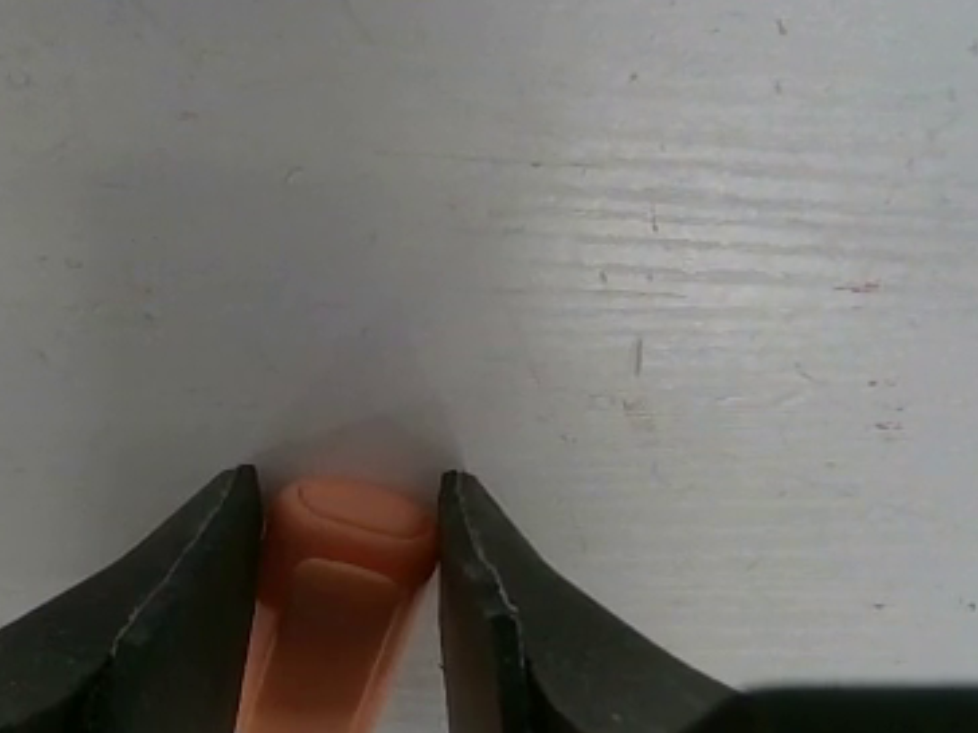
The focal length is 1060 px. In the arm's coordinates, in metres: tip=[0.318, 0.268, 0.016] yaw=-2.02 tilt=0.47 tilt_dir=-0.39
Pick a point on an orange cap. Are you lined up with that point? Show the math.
Orange cap: at (331, 637)
Going straight down, the gripper lands at: (348, 501)
Error right in the image ≈ -0.002 m
Error up in the image ≈ -0.016 m
Image right, in the arm's axes = (cos(yaw), sin(yaw)) = (cos(-2.02), sin(-2.02)) = (-0.434, -0.901)
Image up, in the arm's axes = (-sin(yaw), cos(yaw)) = (0.901, -0.434)
Move = error right × image right + error up × image up = -0.002 × (-0.434, -0.901) + (-0.016) × (0.901, -0.434) = (-0.014, 0.009) m
Goal = tip + move = (0.318, 0.268) + (-0.014, 0.009) = (0.304, 0.277) m
Distance to move = √((-0.014)² + 0.009²) = 0.017 m
Lined up (within 0.02 m)? 0.017 < 0.02, so yes
